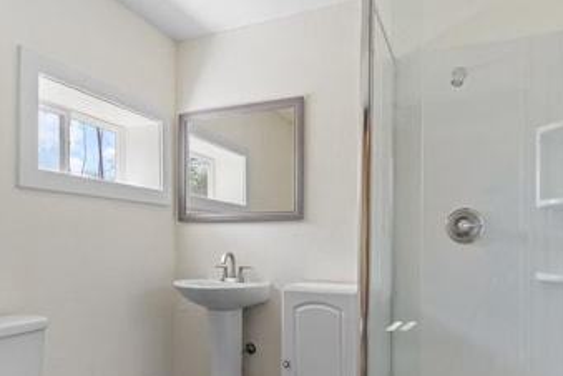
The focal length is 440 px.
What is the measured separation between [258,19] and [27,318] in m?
2.01

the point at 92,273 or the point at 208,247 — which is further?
the point at 208,247

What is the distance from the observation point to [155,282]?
251 cm

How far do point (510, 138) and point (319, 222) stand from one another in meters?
0.97

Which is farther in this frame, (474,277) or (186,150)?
(186,150)

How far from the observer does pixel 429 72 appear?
212cm

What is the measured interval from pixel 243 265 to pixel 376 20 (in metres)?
1.45

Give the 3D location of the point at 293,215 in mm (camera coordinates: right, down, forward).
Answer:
(56, 168, 2457)

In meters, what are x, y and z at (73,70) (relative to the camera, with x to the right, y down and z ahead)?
(-0.99, -0.54, 2.10)

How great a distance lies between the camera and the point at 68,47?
210cm

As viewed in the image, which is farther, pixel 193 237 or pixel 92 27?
pixel 193 237

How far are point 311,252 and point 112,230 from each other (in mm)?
1085

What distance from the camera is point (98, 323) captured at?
2.08m

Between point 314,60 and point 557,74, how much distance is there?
1.14m

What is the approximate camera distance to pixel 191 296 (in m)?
2.19

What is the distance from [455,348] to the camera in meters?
2.09

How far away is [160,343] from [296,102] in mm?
1620

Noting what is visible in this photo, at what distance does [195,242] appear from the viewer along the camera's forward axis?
267 cm

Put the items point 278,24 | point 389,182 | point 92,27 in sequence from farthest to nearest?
point 278,24
point 92,27
point 389,182

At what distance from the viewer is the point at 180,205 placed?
2.73 meters

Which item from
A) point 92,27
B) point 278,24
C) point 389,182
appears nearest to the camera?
point 389,182

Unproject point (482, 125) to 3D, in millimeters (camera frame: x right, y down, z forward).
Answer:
(923, -270, 2160)

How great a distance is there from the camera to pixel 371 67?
1.70 m
